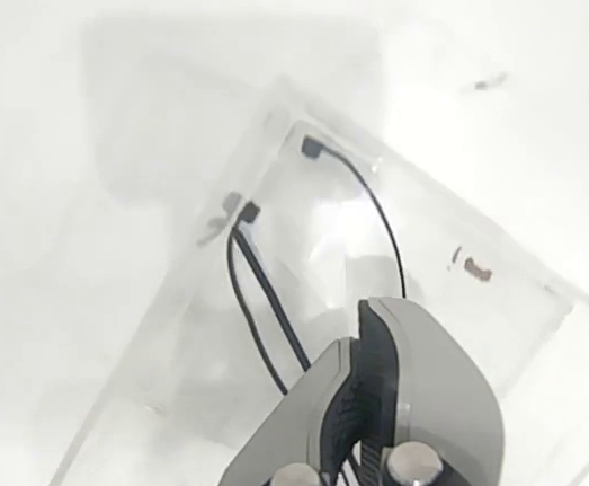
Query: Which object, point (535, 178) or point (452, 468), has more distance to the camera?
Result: point (535, 178)
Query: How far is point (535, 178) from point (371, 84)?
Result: approx. 4.7cm
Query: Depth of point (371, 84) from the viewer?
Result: approx. 13.2cm
